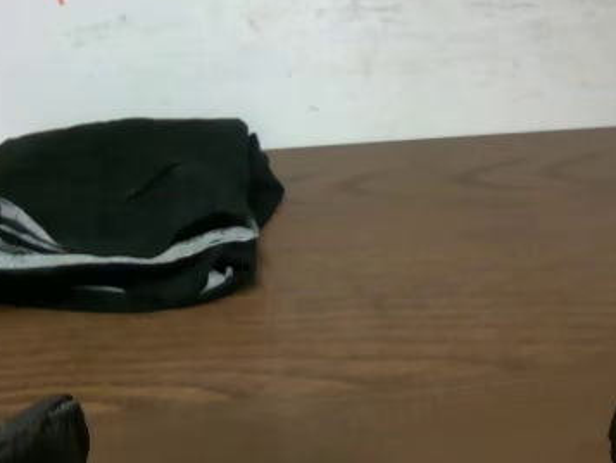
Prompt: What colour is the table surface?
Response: Brown

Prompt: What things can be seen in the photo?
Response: A dark cloth with light stripes, a wooden surface, a pale wall and parts of the gripper at the edges.

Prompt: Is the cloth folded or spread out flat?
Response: Folded

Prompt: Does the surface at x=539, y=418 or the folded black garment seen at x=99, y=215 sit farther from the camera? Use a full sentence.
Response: For the surface at x=539, y=418 versus the folded black garment seen at x=99, y=215, the deeper object is the folded black garment seen at x=99, y=215.

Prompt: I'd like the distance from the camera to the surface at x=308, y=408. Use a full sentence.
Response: The surface at x=308, y=408 lies at roughly 311 mm from the camera.

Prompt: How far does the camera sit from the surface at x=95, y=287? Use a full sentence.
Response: Looking through the camera, the surface at x=95, y=287 is about 384 mm away.

